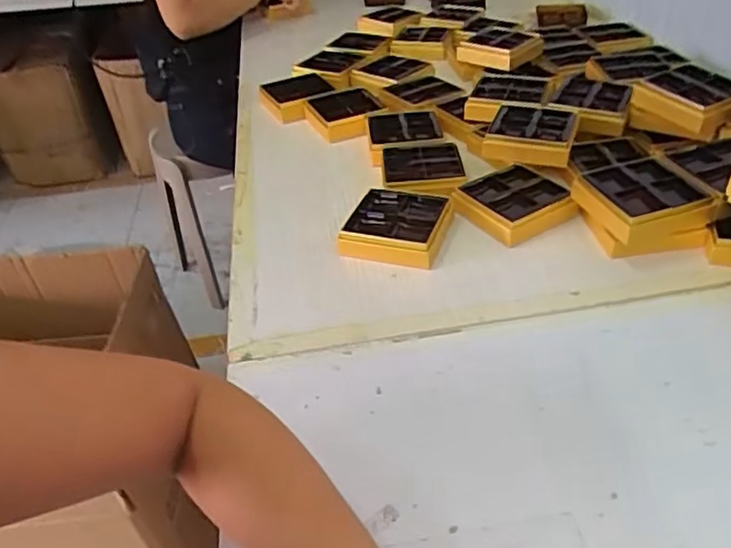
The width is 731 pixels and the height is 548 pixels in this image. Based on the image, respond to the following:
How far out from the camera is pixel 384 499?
1.351 ft

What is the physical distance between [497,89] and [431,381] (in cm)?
48.9

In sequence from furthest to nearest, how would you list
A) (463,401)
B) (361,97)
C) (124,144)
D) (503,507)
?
(124,144) → (361,97) → (463,401) → (503,507)

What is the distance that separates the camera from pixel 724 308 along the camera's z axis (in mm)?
541

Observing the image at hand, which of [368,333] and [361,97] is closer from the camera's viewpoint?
[368,333]

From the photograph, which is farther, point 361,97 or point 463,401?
point 361,97

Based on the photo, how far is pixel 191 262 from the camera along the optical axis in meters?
2.041

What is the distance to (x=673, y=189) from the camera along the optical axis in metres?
0.627

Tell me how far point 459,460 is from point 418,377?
3.43 inches

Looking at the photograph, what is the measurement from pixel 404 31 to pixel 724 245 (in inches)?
30.35

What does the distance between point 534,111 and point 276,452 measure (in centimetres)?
58.8

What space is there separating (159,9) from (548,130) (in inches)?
36.51

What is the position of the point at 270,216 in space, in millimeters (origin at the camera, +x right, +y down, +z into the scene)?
(-114, -69, 752)

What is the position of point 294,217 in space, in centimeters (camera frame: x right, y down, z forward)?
(-8.4, -6.6, 74.2)

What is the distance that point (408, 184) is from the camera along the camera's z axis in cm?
70.1

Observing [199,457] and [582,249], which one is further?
[582,249]

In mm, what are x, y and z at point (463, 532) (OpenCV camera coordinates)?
(65, 169, 388)

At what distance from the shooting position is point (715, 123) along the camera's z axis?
2.247ft

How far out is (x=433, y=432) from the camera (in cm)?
44.8

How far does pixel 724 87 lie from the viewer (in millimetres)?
753

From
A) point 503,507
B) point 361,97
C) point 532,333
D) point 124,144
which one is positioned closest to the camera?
point 503,507

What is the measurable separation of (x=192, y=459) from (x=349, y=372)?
0.177m

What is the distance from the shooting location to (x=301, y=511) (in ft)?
1.071
